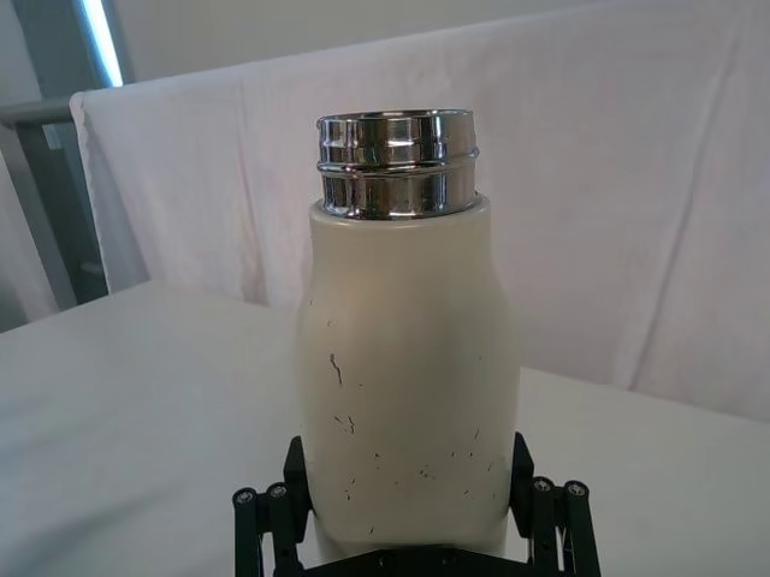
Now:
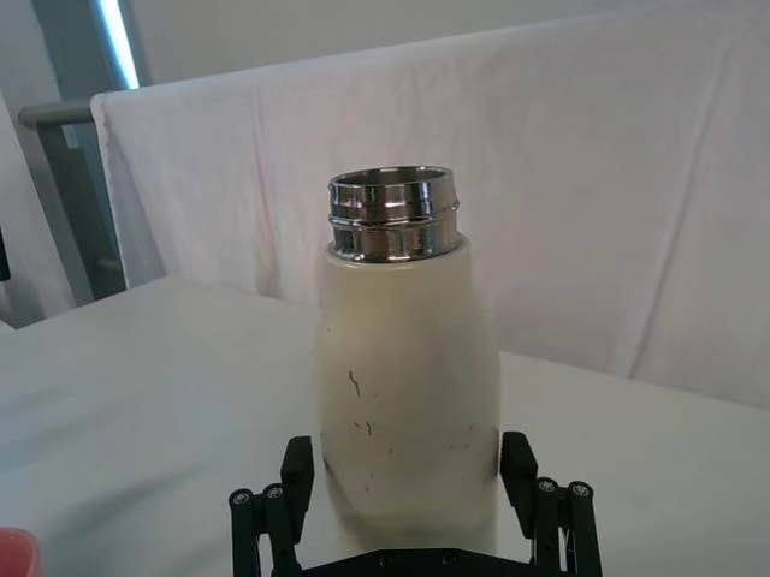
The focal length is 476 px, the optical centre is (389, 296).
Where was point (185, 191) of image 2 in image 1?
[168, 193]
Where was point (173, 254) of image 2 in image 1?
[157, 258]
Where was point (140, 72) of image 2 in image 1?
[124, 70]
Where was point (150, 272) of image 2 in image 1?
[134, 276]
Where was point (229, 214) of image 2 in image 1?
[212, 217]
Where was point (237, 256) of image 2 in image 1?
[222, 260]
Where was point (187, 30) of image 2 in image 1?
[172, 28]
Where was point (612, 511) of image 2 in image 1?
[617, 543]
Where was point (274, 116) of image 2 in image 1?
[258, 114]
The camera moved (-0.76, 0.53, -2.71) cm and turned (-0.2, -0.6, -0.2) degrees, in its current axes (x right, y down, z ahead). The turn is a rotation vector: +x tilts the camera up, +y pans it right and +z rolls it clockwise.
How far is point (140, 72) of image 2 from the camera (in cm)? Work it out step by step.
In image 1: (124, 70)
Lens distortion: small
Corrected for the turn = (124, 70) rotated by (0.2, 0.6, 0.2) degrees = (131, 68)
Disparity in x = 131 − 140 = -9 px, too small to triangulate
Estimated depth ≈ 117.5 cm
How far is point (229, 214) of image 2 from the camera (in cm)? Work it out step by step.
In image 1: (212, 217)
Lens distortion: small
Corrected for the turn = (212, 217) rotated by (0.2, 0.6, 0.2) degrees = (218, 215)
Disparity in x = 218 − 229 = -11 px
Pixels from centre = 218 − 389 = -171 px
Depth = (focal length × move right − pixels from centre × move ahead) ÷ disparity = (476 × (-0.76) − (-171) × (-2.71)) ÷ (-11) = (-361.76 − 463.41) ÷ (-11) = -825.17 ÷ (-11) = 75.0 cm
